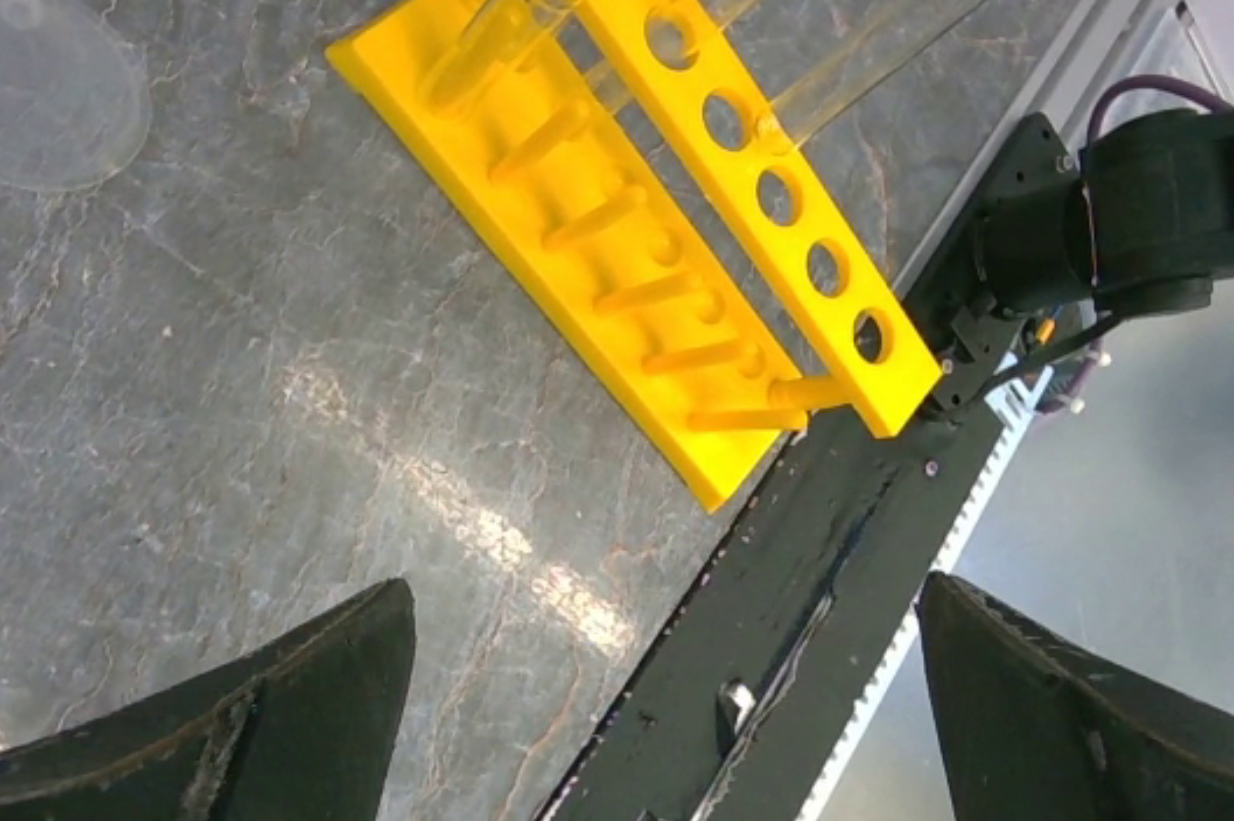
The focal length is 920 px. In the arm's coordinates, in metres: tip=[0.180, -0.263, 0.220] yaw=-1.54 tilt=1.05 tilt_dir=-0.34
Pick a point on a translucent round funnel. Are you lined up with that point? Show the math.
Translucent round funnel: pixel (33, 92)
Where the gripper would land if it went straight down: (361, 567)
Error right in the picture ≈ -0.102 m
Error up in the picture ≈ 0.148 m
Picture right, in the arm's axes = (cos(yaw), sin(yaw)) = (cos(-1.54), sin(-1.54)) = (0.031, -1.000)
Picture up, in the arm's axes = (-sin(yaw), cos(yaw)) = (1.000, 0.031)
Move = error right × picture right + error up × picture up = -0.102 × (0.031, -1.000) + 0.148 × (1.000, 0.031) = (0.145, 0.107) m
Goal = tip + move = (0.180, -0.263) + (0.145, 0.107) = (0.325, -0.156) m
Distance to move = √(0.145² + 0.107²) = 0.180 m
Lined up (within 0.02 m)? 0.180 ≥ 0.02, so no
